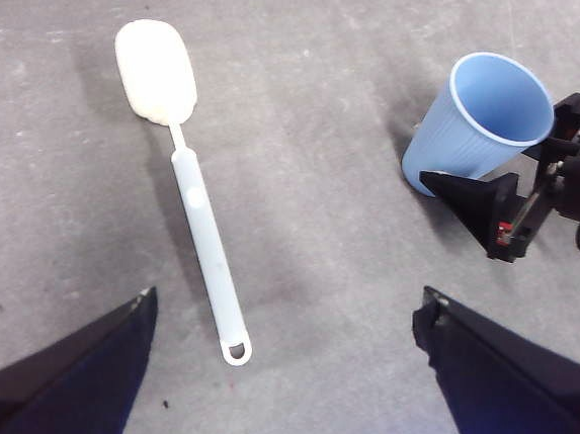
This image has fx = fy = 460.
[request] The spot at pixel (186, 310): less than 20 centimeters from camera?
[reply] Nope
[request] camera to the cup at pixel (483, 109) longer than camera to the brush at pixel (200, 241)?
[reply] Yep
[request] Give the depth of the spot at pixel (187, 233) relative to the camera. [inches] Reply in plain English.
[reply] The z-distance from the camera to the spot at pixel (187, 233) is 13.8 inches.
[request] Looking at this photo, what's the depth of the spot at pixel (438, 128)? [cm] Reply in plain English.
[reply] The spot at pixel (438, 128) sits 35.0 centimeters from the camera.
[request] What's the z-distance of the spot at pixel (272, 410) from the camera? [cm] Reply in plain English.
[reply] The z-distance from the camera to the spot at pixel (272, 410) is 30.9 centimeters.
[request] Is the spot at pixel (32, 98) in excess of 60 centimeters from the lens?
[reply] Nope
